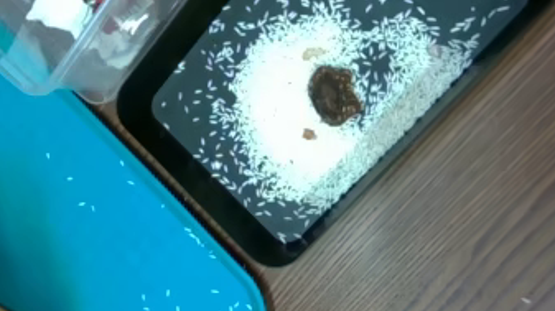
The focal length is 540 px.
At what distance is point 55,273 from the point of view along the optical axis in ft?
1.543

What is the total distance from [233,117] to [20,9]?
0.226 m

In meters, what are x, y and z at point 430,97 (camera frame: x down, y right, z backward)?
(-0.040, 0.105, -0.389)

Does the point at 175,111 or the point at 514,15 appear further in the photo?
the point at 175,111

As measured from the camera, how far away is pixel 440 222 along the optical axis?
1.288 feet

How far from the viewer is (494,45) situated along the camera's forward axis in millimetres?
377

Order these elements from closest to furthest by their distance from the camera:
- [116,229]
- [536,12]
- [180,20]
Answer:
[536,12]
[180,20]
[116,229]

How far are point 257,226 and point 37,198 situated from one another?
21.2cm

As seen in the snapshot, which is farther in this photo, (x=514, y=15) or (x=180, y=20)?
(x=180, y=20)

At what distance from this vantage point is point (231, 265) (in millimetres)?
425

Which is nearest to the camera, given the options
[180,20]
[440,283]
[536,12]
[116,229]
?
[536,12]

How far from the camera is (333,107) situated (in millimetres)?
404

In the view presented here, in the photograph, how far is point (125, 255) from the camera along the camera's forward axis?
1.481ft

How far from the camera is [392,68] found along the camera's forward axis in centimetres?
39.3

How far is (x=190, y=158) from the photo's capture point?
43.4 centimetres

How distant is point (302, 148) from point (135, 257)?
0.172m

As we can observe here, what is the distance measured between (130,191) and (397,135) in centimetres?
22.1

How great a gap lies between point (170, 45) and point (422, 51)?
19.2 centimetres

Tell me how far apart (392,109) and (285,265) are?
0.142 metres

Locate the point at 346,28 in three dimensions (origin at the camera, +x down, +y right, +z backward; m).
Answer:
(-0.093, 0.049, -0.400)

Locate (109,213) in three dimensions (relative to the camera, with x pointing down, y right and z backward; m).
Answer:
(0.051, -0.147, -0.453)

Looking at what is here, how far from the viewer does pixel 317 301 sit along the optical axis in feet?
1.366

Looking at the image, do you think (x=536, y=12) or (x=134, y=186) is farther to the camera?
(x=134, y=186)
